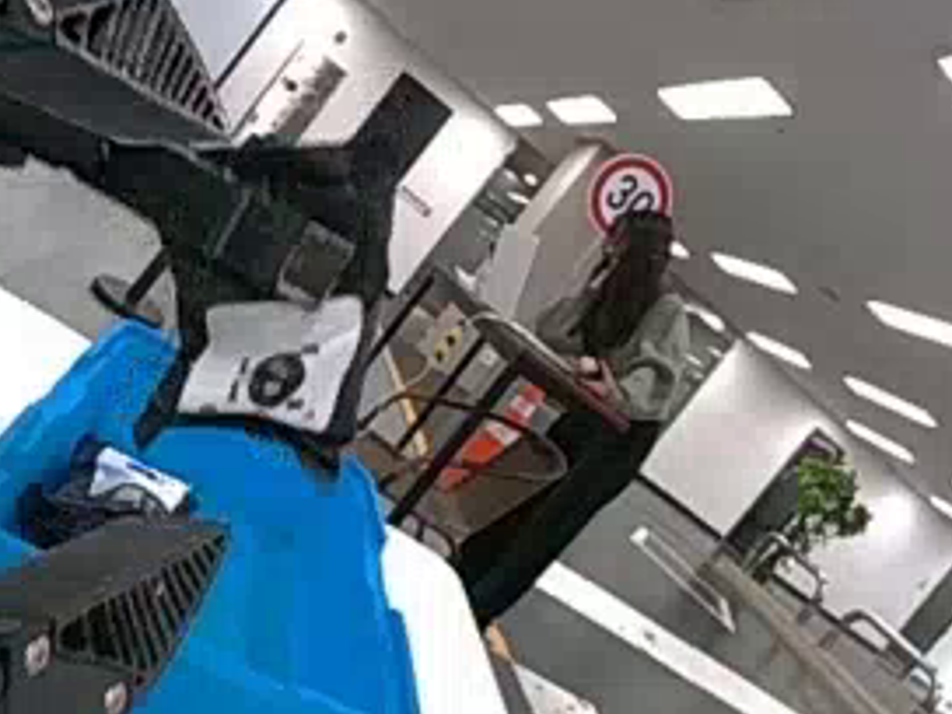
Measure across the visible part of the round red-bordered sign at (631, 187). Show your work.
Real span ≈ 38.7 cm
Edge pixels: (589, 201), (665, 177)
Span in the image = √((665 - 589)² + (201 - 177)²) = 80 px
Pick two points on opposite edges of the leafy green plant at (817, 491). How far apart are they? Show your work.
Real span ≈ 70.6 cm
Edge pixels: (805, 457), (833, 536)
Span in the image = √((833 - 805)² + (536 - 457)²) = 84 px
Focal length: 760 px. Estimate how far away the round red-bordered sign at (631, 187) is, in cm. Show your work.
Distance = focal length · real span / span in the image = 760 · 38.7 / 80 = 367.7 cm
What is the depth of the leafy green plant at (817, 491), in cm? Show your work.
Distance = focal length · real span / span in the image = 760 · 70.6 / 84 = 638.8 cm
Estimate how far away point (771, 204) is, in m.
4.829
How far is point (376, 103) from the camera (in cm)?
704.1
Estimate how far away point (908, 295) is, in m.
4.610
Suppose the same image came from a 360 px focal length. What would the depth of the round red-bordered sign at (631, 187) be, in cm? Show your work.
Distance = focal length · real span / span in the image = 360 · 38.7 / 80 = 174.2 cm
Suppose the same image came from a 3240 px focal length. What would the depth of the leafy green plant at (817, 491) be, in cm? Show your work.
Distance = focal length · real span / span in the image = 3240 · 70.6 / 84 = 2723.1 cm
